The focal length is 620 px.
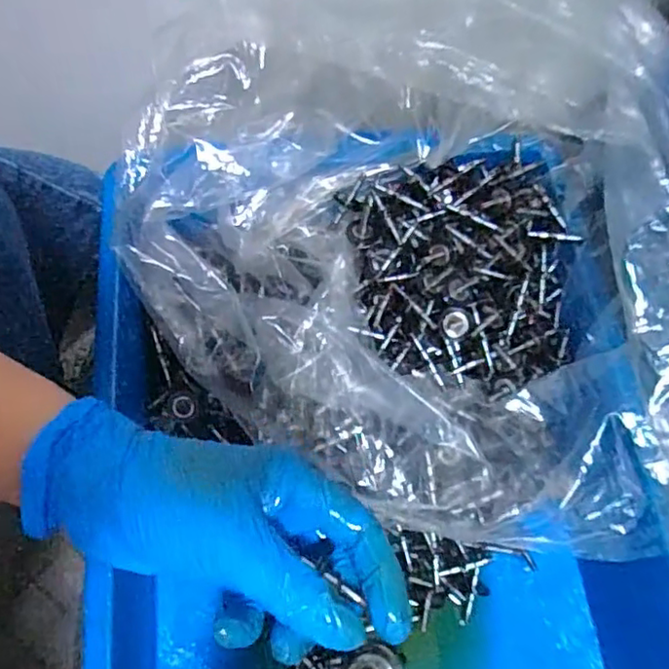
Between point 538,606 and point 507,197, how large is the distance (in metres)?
0.308

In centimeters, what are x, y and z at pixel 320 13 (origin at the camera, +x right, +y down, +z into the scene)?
(-0.9, -21.1, 40.5)

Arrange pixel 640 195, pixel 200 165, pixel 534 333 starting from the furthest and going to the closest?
pixel 534 333, pixel 200 165, pixel 640 195

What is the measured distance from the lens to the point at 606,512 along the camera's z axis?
38.1cm

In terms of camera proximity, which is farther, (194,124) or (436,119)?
(436,119)

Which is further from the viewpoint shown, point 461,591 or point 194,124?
point 461,591

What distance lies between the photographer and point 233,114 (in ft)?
1.399

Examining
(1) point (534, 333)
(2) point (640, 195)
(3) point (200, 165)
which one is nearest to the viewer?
(2) point (640, 195)

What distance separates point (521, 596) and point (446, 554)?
7.8 cm

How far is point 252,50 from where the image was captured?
0.419m

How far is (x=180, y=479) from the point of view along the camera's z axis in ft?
0.767

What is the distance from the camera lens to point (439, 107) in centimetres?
47.5

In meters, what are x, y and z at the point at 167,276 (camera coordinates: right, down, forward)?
(-0.113, -0.040, 0.413)

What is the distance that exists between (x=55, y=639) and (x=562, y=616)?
48.9 cm

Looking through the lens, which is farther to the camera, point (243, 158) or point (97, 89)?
point (97, 89)

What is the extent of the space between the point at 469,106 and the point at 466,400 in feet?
0.723

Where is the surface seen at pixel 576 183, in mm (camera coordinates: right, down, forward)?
(173, -108, 457)

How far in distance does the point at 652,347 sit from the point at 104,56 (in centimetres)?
41.6

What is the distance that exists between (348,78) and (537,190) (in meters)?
0.160

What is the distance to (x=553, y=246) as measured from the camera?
0.455 m

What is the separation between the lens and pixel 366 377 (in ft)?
1.418

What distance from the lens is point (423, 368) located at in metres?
0.453

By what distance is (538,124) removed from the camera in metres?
0.486
